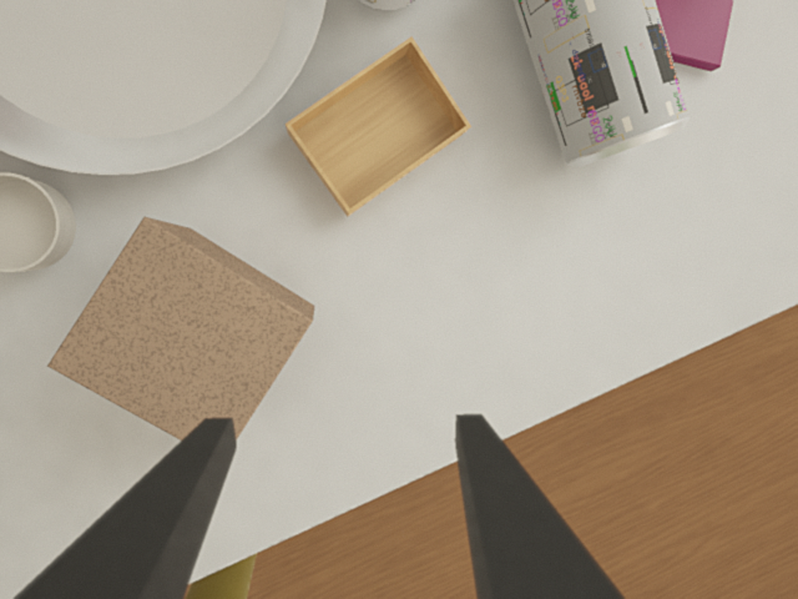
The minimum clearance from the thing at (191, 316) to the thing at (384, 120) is 2 inches.
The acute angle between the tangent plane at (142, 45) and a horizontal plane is 0°.
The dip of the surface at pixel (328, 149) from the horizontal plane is 0°.
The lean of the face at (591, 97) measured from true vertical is 43°.
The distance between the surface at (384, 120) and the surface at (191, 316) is 6 inches.
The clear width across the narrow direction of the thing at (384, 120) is 2 inches.
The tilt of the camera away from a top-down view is 9°.
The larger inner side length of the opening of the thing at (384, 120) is 3 inches.
